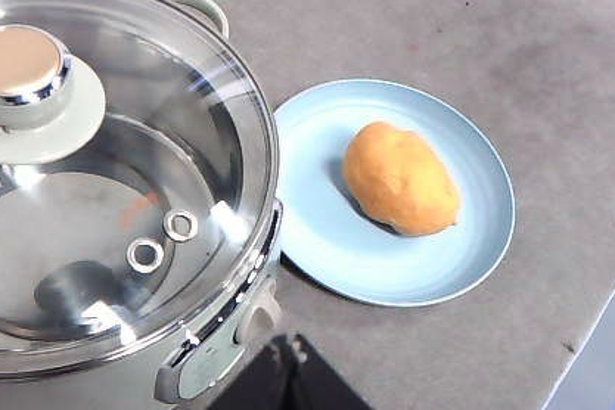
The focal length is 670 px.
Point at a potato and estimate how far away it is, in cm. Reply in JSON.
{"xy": [398, 177], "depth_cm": 46.5}
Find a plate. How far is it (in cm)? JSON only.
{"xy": [322, 192], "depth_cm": 50.8}
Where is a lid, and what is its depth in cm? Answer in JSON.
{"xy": [27, 162], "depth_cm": 30.2}
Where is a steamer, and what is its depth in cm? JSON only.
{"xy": [226, 353], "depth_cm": 36.0}
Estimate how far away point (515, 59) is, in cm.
61.9
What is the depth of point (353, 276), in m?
0.475
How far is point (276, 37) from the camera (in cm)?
58.9
